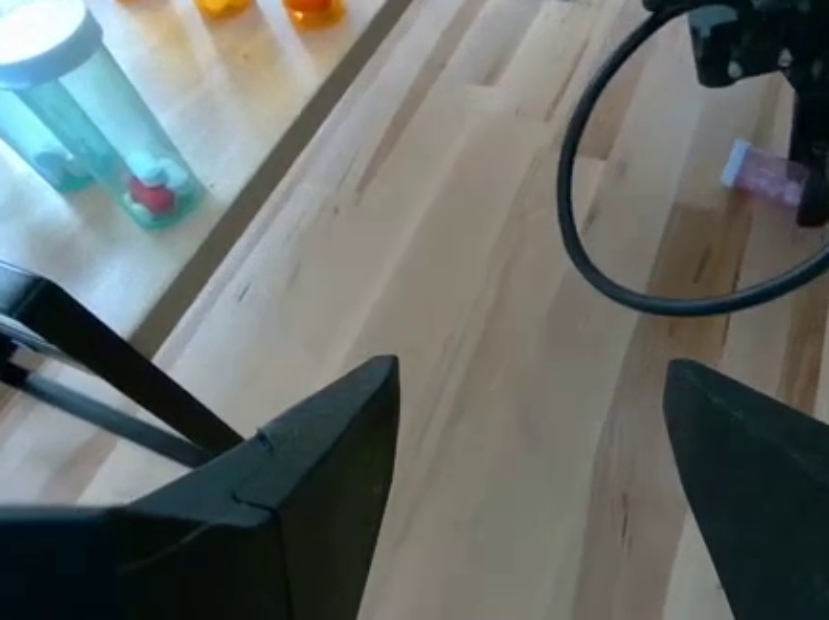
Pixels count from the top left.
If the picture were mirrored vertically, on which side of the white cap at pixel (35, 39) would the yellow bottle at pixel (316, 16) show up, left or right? Right
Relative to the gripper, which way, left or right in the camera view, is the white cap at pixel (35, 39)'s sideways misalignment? Left
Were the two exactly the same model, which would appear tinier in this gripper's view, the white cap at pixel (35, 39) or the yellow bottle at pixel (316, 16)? The yellow bottle
